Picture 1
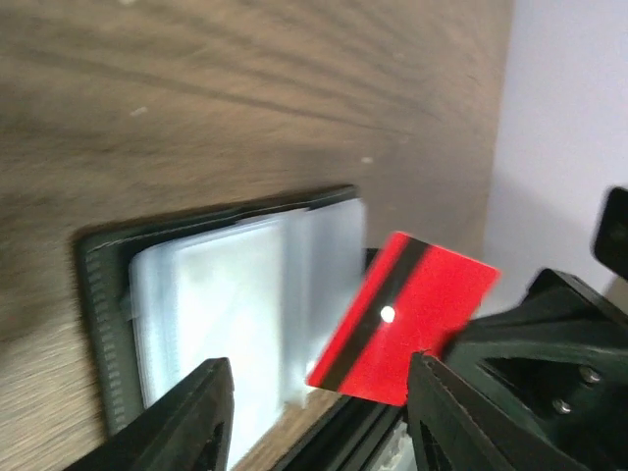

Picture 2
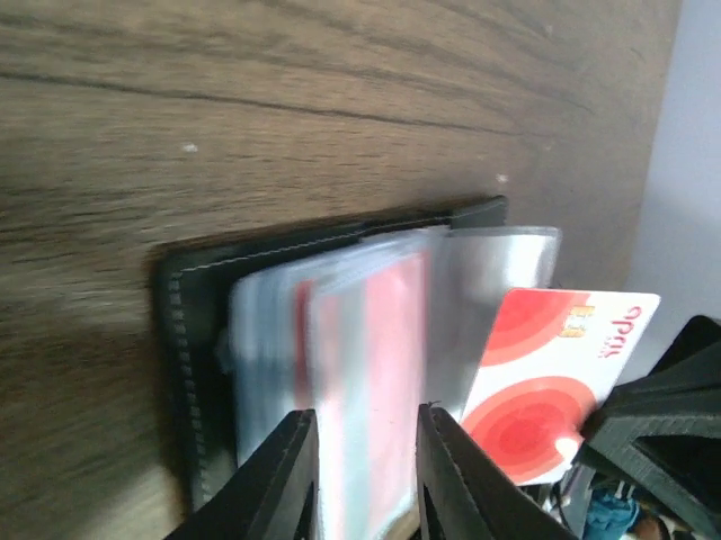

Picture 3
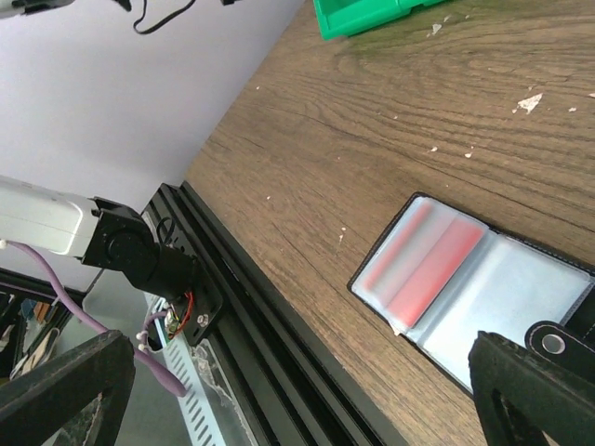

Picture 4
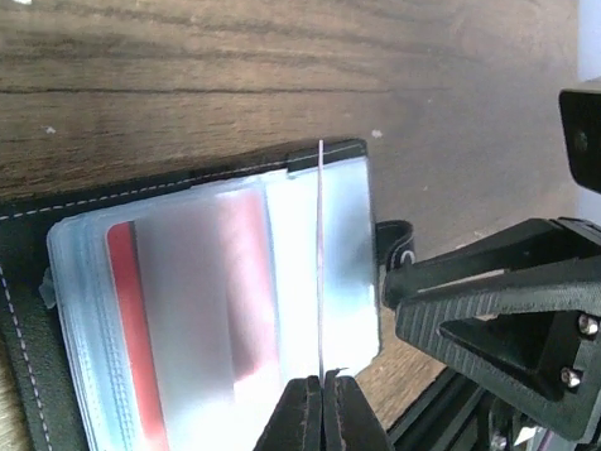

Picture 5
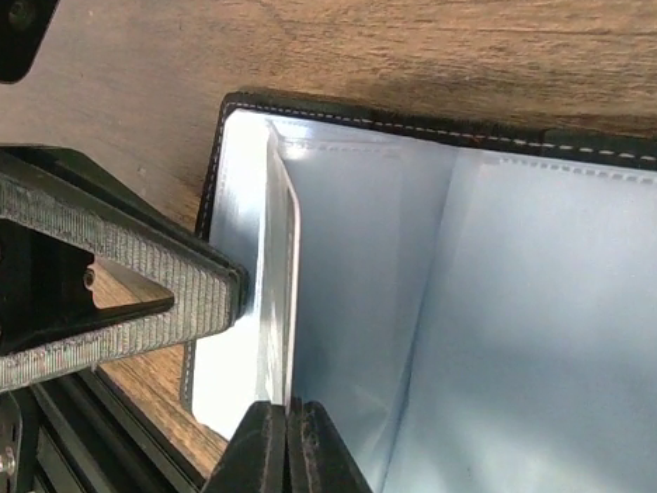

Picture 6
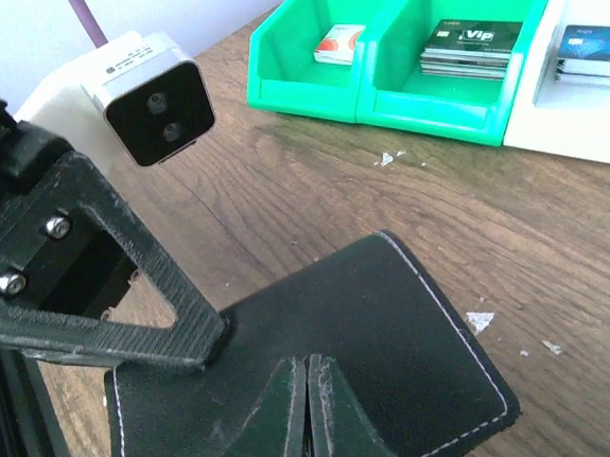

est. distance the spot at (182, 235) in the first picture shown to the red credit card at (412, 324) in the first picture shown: 10.2cm
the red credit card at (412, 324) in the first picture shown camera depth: 16.5cm
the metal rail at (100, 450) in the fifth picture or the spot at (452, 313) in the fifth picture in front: the spot at (452, 313) in the fifth picture
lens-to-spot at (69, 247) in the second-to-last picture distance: 16.0cm
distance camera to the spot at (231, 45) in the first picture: 13.4cm
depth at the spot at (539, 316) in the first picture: 18.1cm
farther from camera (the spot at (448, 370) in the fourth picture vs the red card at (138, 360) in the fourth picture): the spot at (448, 370) in the fourth picture
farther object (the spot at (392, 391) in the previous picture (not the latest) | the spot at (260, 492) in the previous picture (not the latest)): the spot at (392, 391) in the previous picture (not the latest)
